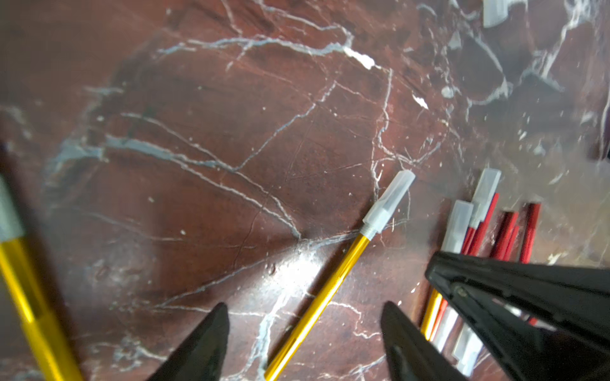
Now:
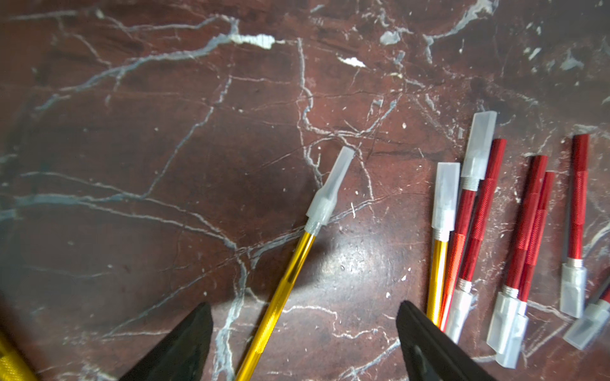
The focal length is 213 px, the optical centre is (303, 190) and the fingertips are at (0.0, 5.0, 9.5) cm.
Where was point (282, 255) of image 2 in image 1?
[333, 252]
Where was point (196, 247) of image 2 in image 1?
[267, 230]
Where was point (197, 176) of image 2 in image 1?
[286, 163]
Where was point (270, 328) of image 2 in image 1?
[313, 319]
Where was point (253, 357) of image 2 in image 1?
[292, 345]
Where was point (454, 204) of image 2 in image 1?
[463, 236]
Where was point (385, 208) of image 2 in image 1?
[414, 228]
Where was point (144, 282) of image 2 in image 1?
[211, 255]
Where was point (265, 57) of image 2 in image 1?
[364, 75]
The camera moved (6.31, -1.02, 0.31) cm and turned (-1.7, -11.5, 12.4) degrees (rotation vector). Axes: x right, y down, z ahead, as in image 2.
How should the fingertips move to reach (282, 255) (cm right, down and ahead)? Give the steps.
In image 1: (333, 252)
Lens distortion: small
Without the rotation = (333, 252) rotated by (1.7, 11.5, -12.4) degrees = (391, 236)
Shift in x = 391 − 282 = 109 px
Pixels from centre = 391 − 303 = 88 px
Depth = (focal length × move right − pixels from centre × move ahead) ÷ shift = (213 × 6.31 − 88 × 0.31) ÷ 109 = (1344.03 − 27.28) ÷ 109 = 1316.75 ÷ 109 = 12.1 cm
Right of the camera ≈ -1.2 cm
Down from the camera ≈ 3.5 cm
From the fingertips = (right, down, depth) − fingertips = (-1.2, 3.5, 12.1) − (0.0, 5.0, 9.5) = (-1.2, -1.5, 2.6) cm
Would the fingertips close on that exact spot? no
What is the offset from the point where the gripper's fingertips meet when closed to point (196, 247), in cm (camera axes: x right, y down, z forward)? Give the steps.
In image 1: (267, 230)
Lens distortion: small
Without the rotation = (267, 230) rotated by (1.7, 11.5, -12.4) degrees = (318, 225)
Shift in x = 318 − 196 = 122 px
Pixels from centre = 318 − 303 = 15 px
Depth = (focal length × move right − pixels from centre × move ahead) ÷ shift = (213 × 6.31 − 15 × 0.31) ÷ 122 = (1344.03 − 4.65) ÷ 122 = 1339.38 ÷ 122 = 11.0 cm
Right of the camera = (x − centre x) × depth ÷ focal length = (196 − 303) × 11.0 ÷ 213 = -5.5 cm
Down from the camera = (y − centre y) × depth ÷ focal length = (247 − 190) × 11.0 ÷ 213 = 2.9 cm
From the fingertips = (right, down, depth) − fingertips = (-5.5, 2.9, 11.0) − (0.0, 5.0, 9.5) = (-5.5, -2.1, 1.5) cm
Would the fingertips close on that exact spot? no
